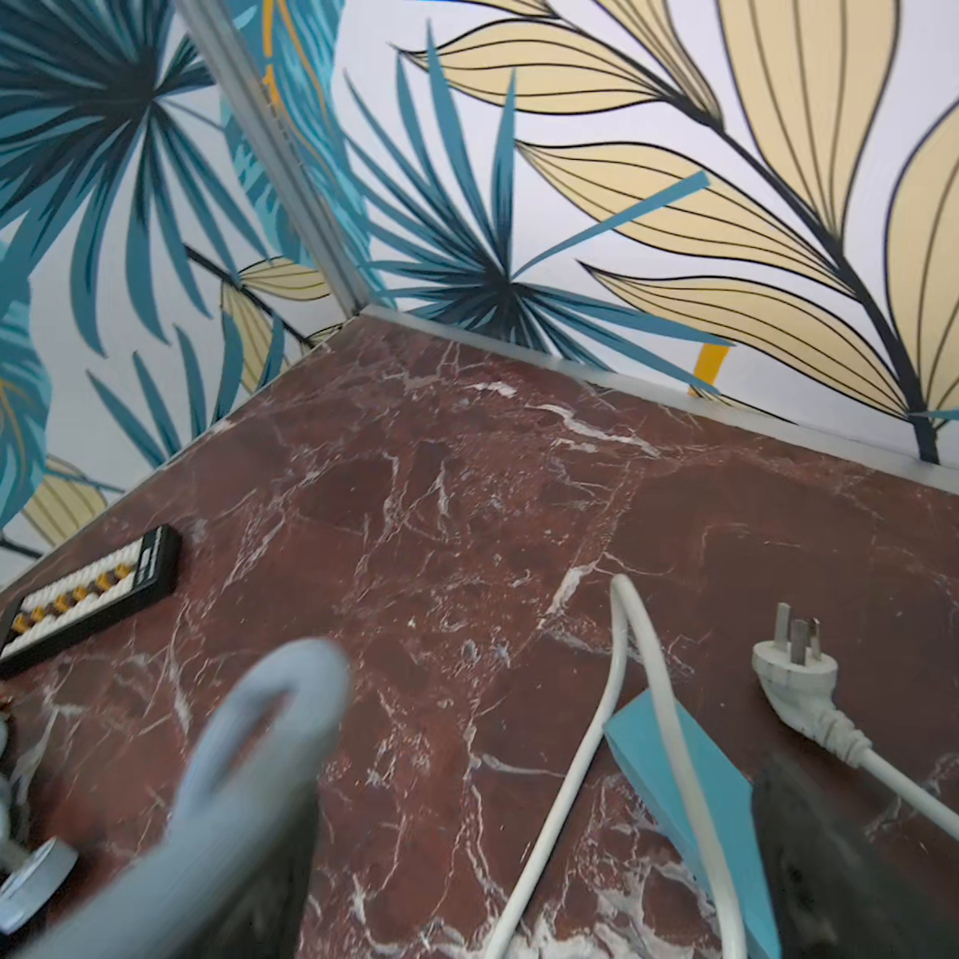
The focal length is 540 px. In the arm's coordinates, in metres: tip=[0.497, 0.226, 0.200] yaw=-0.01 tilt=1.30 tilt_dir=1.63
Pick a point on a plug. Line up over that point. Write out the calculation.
Plug: at (797, 673)
Spot straight below the gripper: below the picture
Gap right in the picture ≈ 0.085 m
Gap up in the picture ≈ 0.086 m
Picture right, in the arm's axes = (cos(yaw), sin(yaw)) = (cos(-0.01), sin(-0.01)) = (1.000, -0.010)
Picture up, in the arm's axes = (-sin(yaw), cos(yaw)) = (0.010, 1.000)
Move = gap right × picture right + gap up × picture up = 0.085 × (1.000, -0.010) + 0.086 × (0.010, 1.000) = (0.086, 0.085) m
Goal = tip + move = (0.497, 0.226) + (0.086, 0.085) = (0.583, 0.311) m
Distance to move = √(0.086² + 0.085²) = 0.121 m
Lined up before the move (within 0.02 m)? 0.121 ≥ 0.02, so no
